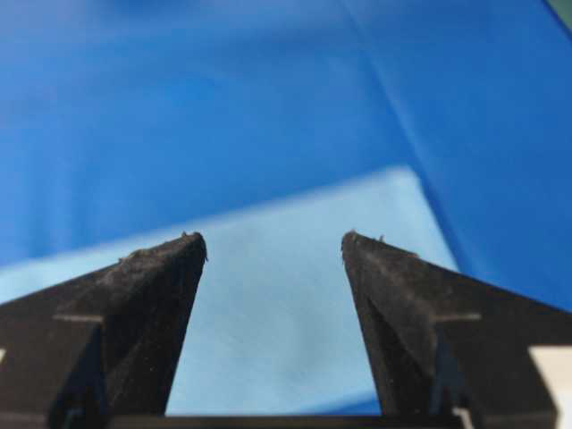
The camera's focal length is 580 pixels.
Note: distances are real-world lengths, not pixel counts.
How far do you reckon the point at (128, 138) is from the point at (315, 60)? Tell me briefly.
~17.5cm
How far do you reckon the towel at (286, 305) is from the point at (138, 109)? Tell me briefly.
~23.1cm
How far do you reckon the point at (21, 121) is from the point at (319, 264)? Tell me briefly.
~29.6cm
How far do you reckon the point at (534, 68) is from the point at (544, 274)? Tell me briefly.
~19.7cm
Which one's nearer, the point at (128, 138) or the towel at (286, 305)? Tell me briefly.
The closer one is the towel at (286, 305).
